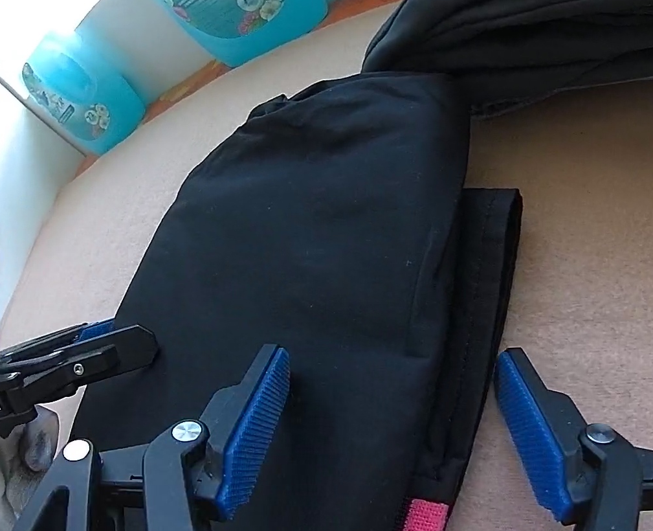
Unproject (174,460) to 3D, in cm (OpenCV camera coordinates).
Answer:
(-3.1, 3.8, 6.8)

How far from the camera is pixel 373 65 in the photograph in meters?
0.158

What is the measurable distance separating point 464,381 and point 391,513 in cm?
4.5

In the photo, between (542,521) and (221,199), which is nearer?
(542,521)

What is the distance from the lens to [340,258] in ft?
0.427

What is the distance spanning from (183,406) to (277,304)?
0.202ft

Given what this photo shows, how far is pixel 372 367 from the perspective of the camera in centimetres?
11.0

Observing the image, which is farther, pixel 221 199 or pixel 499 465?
pixel 221 199

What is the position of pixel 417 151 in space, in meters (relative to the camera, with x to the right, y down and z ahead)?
(0.030, -0.038, 0.127)

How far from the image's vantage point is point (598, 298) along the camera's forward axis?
10.8cm

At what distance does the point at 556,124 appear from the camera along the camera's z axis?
0.478 feet

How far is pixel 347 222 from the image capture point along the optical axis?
0.134m

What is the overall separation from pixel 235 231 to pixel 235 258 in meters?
0.013

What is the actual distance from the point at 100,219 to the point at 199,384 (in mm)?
338

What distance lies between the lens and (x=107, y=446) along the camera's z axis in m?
0.162

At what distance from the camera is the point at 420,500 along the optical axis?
0.098m

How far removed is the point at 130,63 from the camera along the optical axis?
49.2 cm

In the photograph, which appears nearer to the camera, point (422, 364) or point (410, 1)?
point (422, 364)

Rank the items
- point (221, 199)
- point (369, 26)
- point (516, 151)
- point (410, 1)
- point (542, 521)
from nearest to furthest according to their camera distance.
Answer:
point (542, 521)
point (410, 1)
point (516, 151)
point (221, 199)
point (369, 26)

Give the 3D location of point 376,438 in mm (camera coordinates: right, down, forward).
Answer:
(12, 47, 100)

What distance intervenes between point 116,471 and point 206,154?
0.277 metres

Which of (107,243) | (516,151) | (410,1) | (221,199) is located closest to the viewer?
(410,1)
